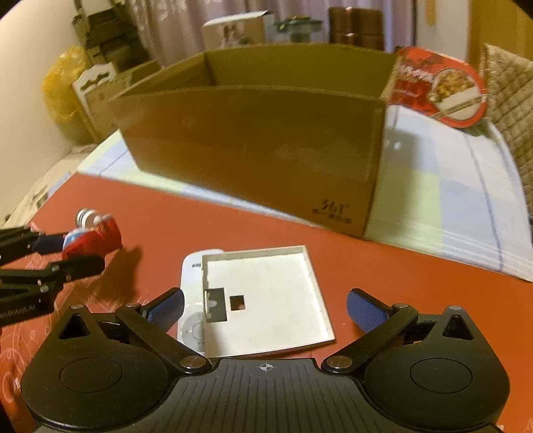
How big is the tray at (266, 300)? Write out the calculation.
Real size ~ 8.9 cm
Edge pixels: (204, 307), (322, 297)
Size in pixels = sqrt((322 - 204)**2 + (307 - 297)**2) = 118 px
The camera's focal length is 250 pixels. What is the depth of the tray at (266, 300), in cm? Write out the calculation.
Depth = focal length * real size / size in pixels = 250 * 8.9 / 118 = 18.9 cm
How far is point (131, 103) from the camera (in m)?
0.228
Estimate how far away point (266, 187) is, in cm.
23.1
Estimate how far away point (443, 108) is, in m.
0.325
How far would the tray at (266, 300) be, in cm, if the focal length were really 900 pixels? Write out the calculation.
Depth = focal length * real size / size in pixels = 900 * 8.9 / 118 = 67.9 cm
